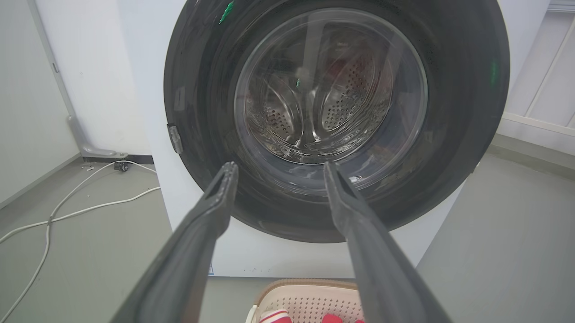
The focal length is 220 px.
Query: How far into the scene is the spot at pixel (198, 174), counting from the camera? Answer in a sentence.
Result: The range from the camera to the spot at pixel (198, 174) is 393mm.
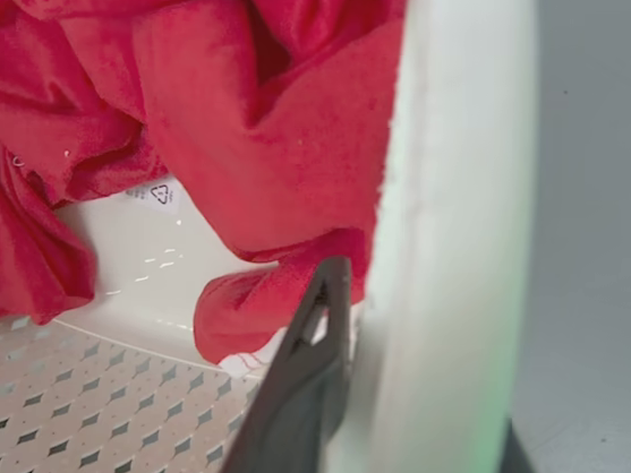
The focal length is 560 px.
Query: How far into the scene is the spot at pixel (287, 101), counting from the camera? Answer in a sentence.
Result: The range from the camera to the spot at pixel (287, 101) is 172mm.
